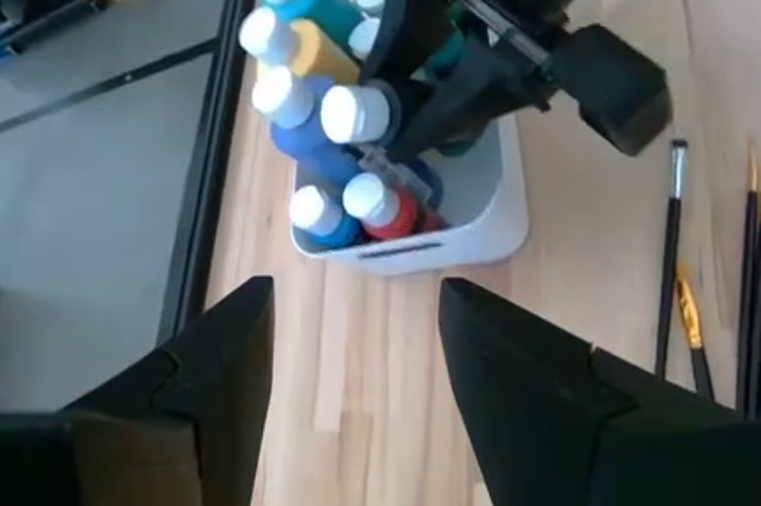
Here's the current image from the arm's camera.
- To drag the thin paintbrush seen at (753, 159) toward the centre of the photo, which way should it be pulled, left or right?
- left
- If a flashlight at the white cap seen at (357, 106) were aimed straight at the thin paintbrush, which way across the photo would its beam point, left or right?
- right
